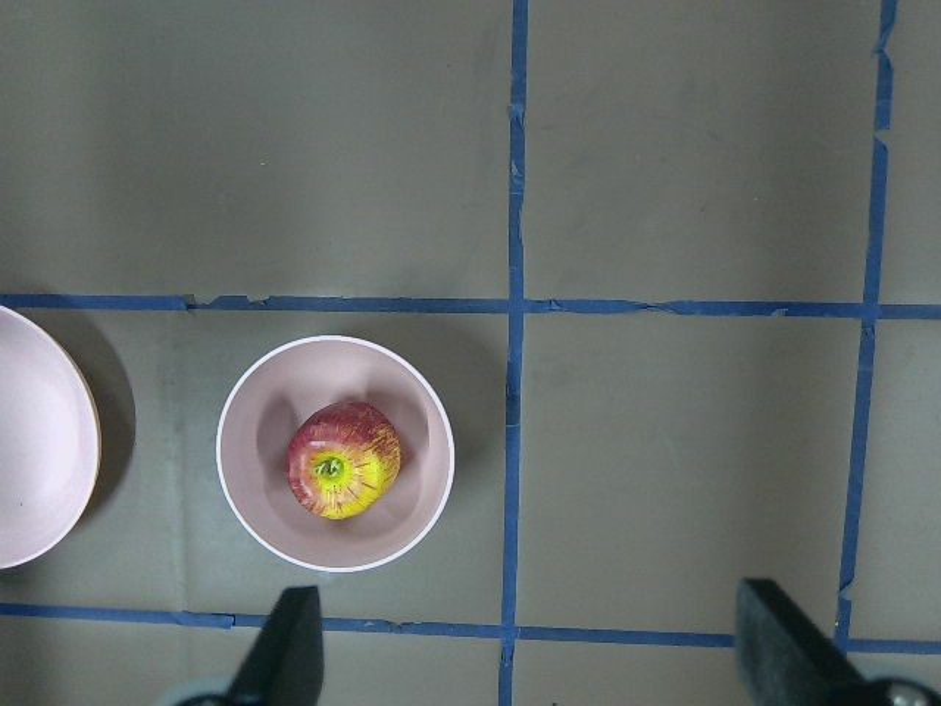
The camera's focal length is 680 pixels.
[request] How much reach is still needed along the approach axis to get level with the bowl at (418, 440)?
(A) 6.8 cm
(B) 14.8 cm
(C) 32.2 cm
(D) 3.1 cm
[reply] (C)
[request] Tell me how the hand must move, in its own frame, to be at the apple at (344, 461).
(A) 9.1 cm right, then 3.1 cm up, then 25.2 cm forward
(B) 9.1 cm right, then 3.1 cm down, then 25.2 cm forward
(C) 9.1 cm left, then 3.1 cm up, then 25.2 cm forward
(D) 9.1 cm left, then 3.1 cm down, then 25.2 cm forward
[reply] (D)
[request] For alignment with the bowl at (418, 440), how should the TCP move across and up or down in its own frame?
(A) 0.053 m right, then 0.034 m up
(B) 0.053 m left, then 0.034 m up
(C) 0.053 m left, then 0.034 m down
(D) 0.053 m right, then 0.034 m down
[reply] (C)
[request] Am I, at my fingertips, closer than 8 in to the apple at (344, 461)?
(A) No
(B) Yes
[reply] (A)
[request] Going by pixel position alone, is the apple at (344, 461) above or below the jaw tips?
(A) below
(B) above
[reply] (B)
